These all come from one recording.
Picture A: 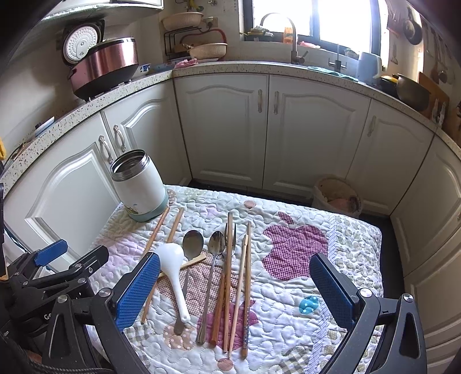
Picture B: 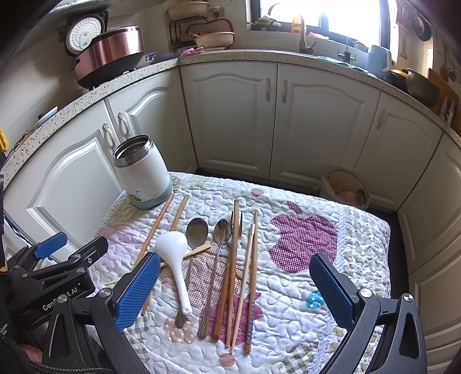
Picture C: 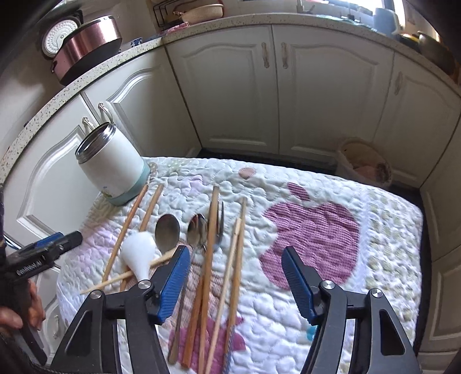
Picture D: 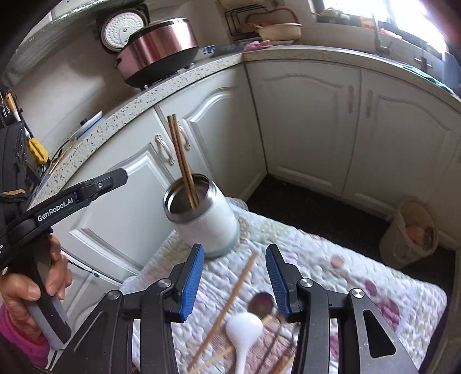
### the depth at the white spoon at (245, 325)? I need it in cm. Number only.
21.8

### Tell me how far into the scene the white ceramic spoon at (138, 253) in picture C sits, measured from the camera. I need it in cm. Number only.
20.2

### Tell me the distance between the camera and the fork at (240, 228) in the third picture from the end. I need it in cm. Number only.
30.2

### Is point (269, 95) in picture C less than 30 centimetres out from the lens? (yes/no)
no

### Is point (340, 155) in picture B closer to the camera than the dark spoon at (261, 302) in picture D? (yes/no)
no

